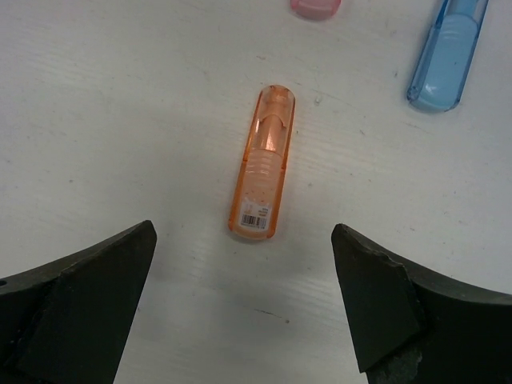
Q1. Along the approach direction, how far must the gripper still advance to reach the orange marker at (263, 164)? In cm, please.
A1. 3.9 centimetres

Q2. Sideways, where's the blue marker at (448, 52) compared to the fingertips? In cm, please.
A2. 10.8 centimetres right

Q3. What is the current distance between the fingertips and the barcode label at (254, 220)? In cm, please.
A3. 2.2 centimetres

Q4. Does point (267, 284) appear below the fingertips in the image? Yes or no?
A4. yes

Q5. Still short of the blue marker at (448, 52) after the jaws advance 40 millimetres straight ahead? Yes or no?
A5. yes

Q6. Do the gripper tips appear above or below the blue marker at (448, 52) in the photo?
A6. below

